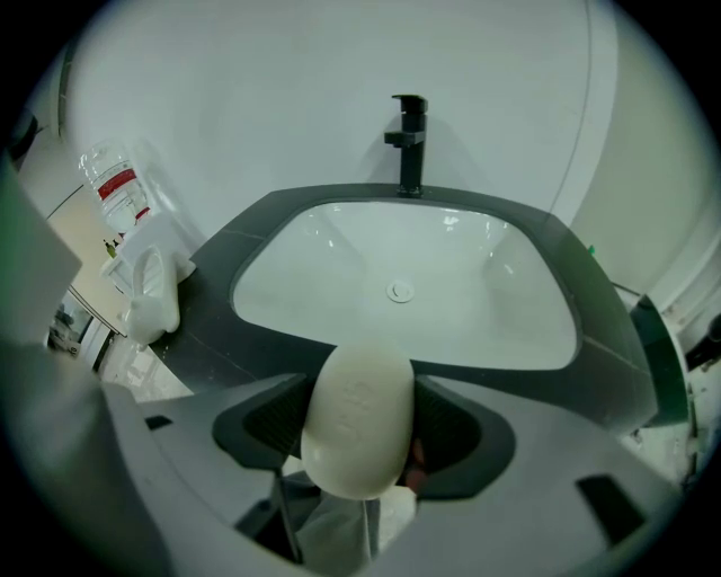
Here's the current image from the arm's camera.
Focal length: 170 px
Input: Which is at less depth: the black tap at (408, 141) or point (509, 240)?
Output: black tap at (408, 141)
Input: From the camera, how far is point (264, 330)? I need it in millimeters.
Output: 135
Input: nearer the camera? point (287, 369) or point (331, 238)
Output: point (287, 369)
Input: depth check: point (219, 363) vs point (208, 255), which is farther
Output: point (208, 255)
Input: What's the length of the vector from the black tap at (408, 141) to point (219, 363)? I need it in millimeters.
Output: 311
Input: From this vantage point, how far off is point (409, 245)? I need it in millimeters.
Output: 314
